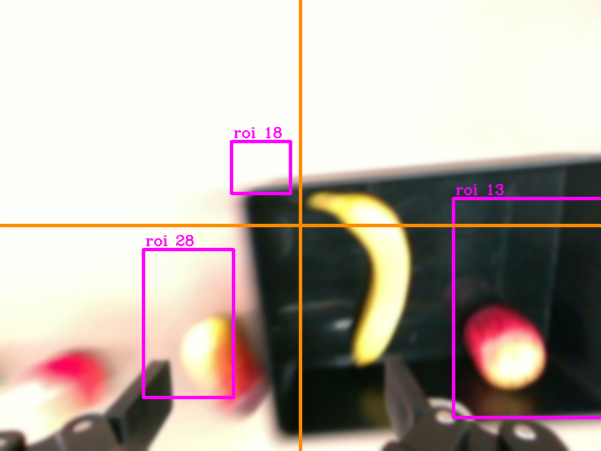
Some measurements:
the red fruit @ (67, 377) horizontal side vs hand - Left
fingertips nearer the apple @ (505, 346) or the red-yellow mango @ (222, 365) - The red-yellow mango
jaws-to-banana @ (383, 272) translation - Right: 3.5 inches, up: 0.1 inches and forward: 7.6 inches
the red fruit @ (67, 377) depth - 15.1 inches
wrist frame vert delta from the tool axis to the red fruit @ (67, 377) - Down: 4.5 inches
